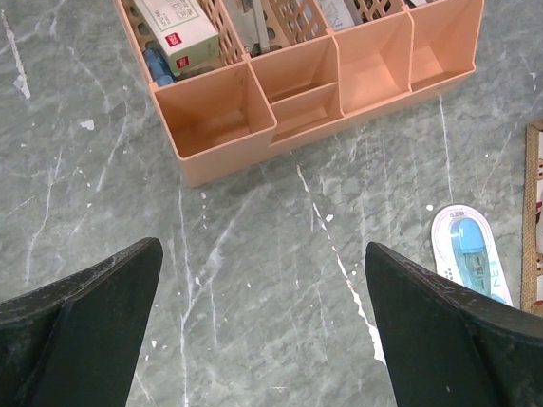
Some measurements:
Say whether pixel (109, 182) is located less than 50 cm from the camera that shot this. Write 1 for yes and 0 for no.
1

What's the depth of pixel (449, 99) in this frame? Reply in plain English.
Depth: 43.0 cm.

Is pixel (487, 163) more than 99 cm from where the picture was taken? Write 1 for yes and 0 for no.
0

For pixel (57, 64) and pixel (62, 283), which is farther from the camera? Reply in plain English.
Pixel (57, 64), it's more distant.

